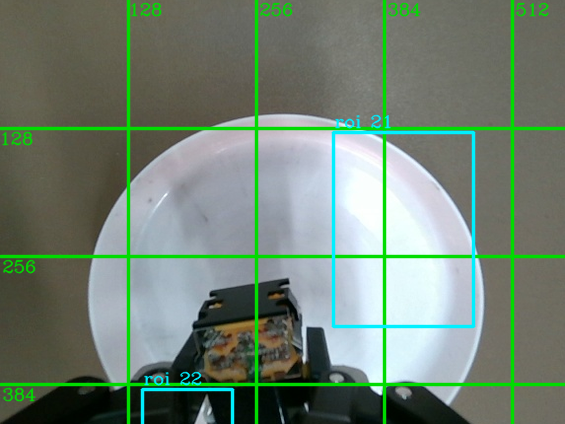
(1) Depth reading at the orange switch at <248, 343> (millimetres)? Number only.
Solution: 131
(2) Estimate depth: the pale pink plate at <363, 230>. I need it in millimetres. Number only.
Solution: 182
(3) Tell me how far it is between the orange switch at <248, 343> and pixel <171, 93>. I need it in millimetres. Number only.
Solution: 117
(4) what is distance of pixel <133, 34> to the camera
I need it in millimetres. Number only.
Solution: 173
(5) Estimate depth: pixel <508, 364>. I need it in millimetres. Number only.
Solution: 202
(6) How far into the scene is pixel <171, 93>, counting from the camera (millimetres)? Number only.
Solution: 178
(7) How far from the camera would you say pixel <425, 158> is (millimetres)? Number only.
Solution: 181
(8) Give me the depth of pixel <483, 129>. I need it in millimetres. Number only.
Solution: 178
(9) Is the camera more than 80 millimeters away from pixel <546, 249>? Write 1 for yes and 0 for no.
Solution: 1
